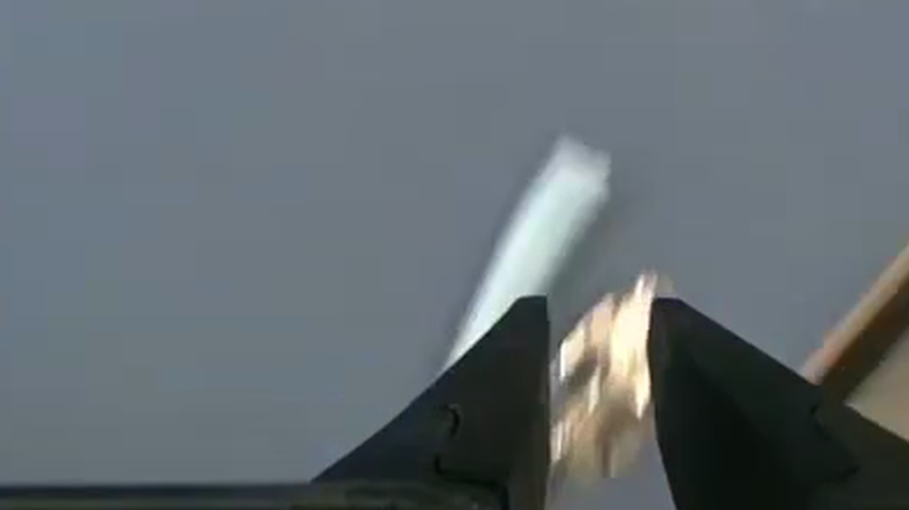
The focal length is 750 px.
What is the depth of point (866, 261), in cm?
23.0
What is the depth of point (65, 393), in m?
0.192
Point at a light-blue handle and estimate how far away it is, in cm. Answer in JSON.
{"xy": [534, 238], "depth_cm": 20.0}
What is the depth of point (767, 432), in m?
0.066
